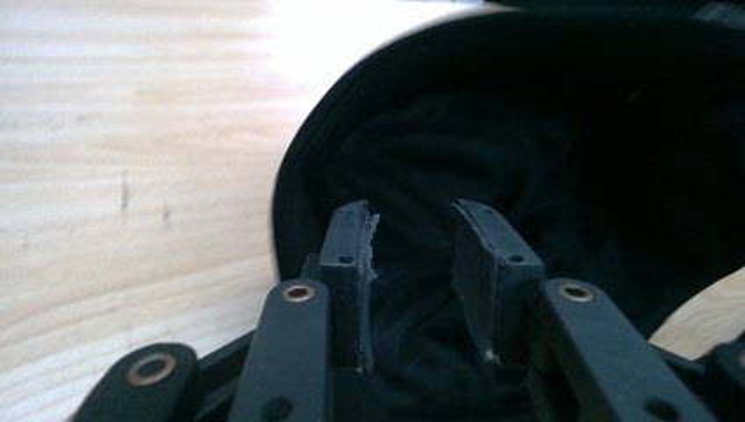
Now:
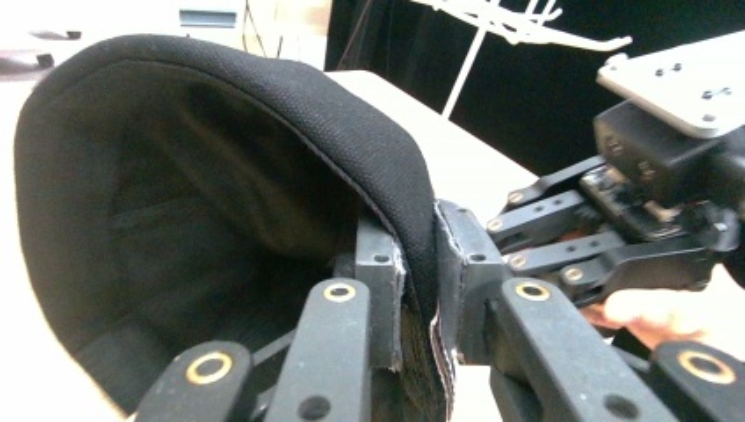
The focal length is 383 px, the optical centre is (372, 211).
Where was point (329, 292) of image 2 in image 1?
on the gripper
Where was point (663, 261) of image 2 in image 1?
out of view
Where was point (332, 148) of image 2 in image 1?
moved
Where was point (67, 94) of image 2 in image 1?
moved
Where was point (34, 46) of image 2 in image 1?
out of view
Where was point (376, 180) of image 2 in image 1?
moved
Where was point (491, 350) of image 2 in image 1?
on the gripper
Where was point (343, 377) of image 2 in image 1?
on the gripper
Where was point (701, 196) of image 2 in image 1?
out of view
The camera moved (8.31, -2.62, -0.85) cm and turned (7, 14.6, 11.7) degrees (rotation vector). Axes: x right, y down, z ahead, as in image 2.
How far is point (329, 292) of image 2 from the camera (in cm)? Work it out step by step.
Match in image 1: it moves with the camera, so can't triangulate
Depth by eye ~ 6.9 cm
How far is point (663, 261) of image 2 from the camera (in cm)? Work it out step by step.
Match in image 1: out of view, so can't triangulate
Depth by eye ~ 15.2 cm
